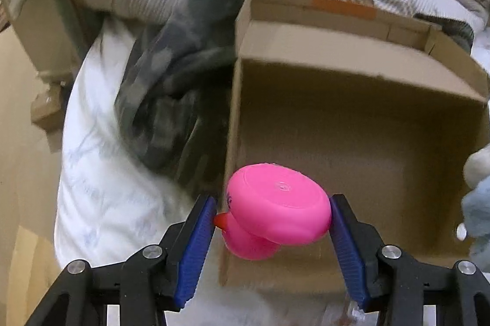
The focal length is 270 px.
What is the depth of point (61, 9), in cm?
34.2
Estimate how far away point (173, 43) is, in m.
0.300
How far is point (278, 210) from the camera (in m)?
0.097
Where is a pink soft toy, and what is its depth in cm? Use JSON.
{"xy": [275, 205], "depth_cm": 9.8}
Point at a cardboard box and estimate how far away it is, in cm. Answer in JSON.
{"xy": [49, 107], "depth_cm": 69.4}
